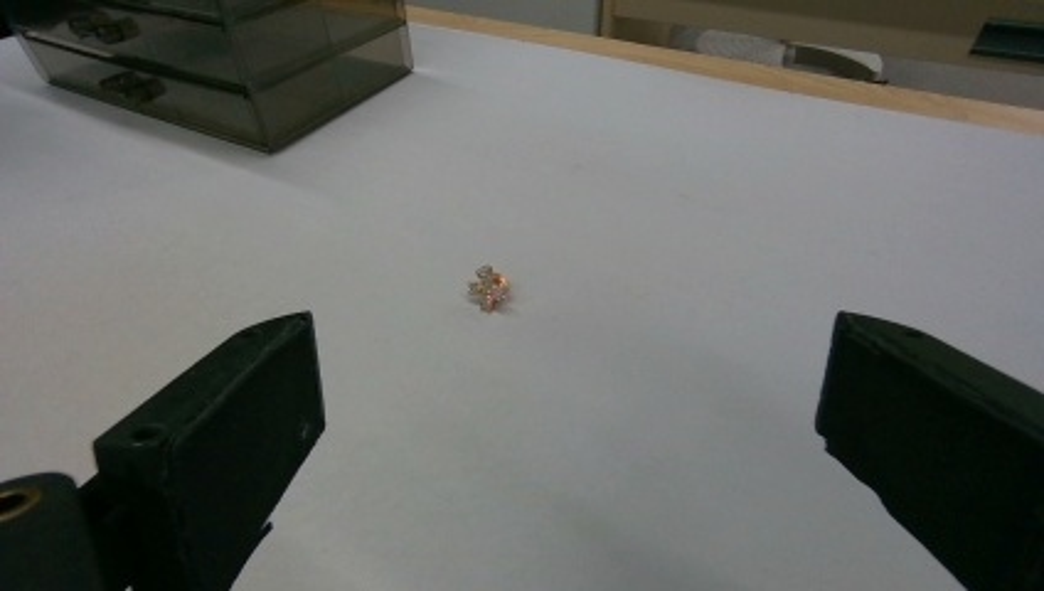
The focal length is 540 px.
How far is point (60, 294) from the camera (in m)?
0.222
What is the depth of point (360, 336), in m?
0.201
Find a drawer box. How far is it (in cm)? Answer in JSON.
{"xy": [222, 62], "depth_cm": 27.2}
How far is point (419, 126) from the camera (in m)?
0.320
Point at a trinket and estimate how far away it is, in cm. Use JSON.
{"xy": [491, 286], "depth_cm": 20.7}
